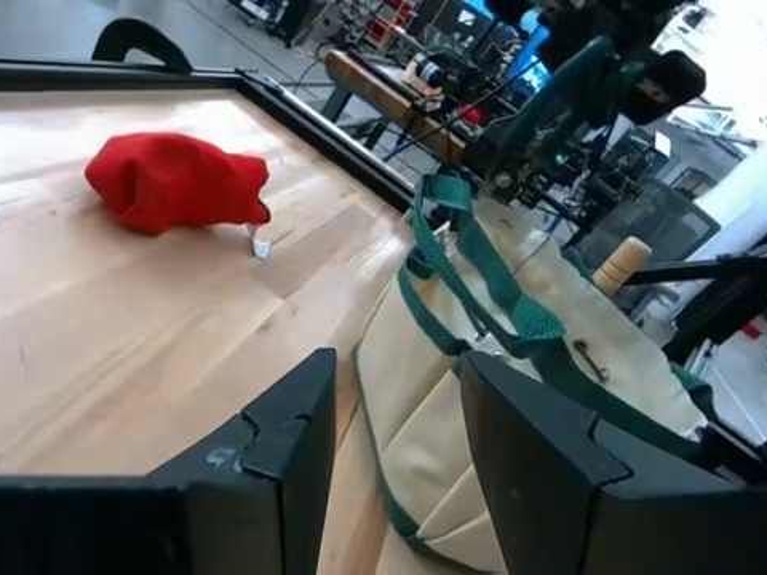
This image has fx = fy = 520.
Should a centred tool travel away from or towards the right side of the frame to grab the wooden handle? towards
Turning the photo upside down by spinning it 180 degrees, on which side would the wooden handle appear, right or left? left
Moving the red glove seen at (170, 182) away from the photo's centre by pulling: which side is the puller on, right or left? left
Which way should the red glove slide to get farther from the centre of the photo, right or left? left
